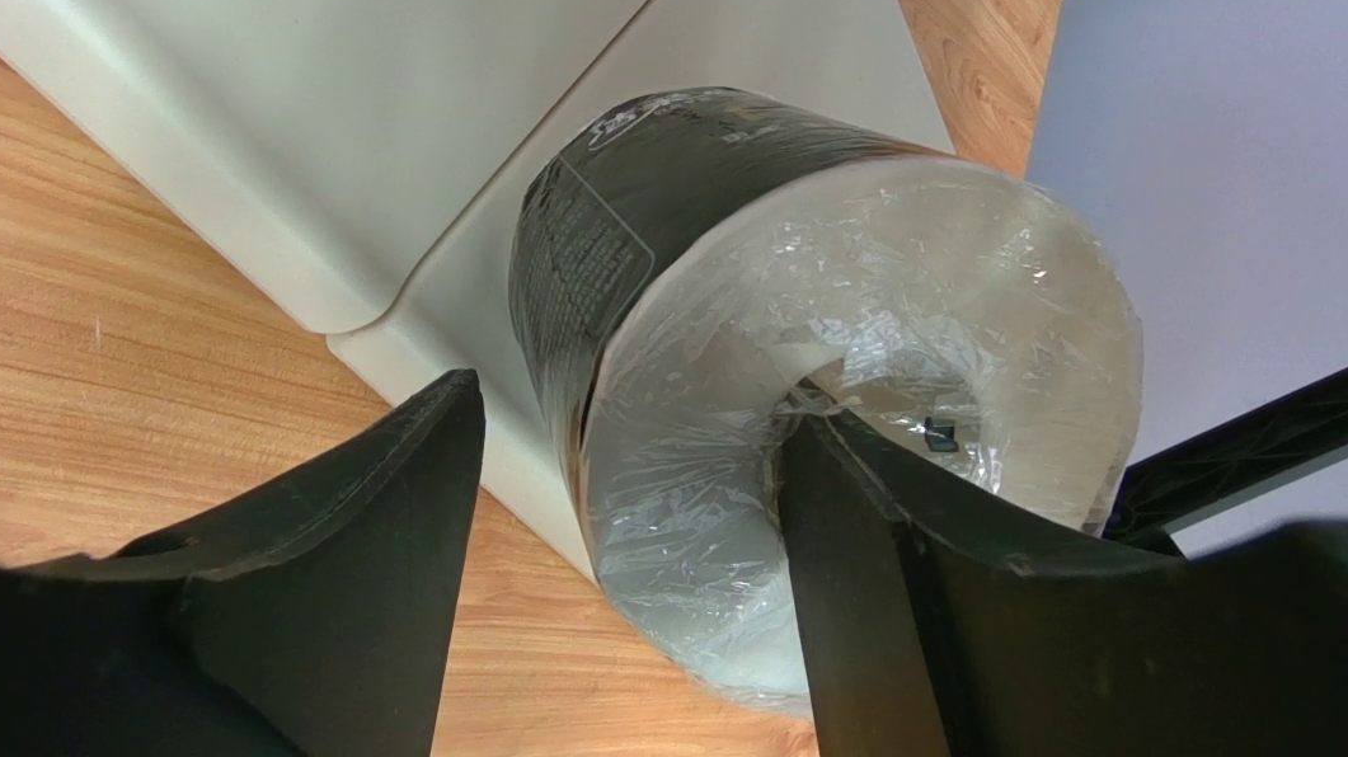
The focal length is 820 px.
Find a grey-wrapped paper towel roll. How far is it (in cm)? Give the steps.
Pixel: (765, 250)
Edges: (572, 493), (1051, 199)
Span in the image = √((1051 − 572)² + (493 − 199)²) = 562 px
Real span ≈ 8.9 cm
Distance from the camera = focal length × real span ÷ span in the image = 820 × 8.9 ÷ 562 = 13.0 cm
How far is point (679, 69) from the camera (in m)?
0.252
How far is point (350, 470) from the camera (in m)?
0.097
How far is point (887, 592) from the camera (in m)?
0.077
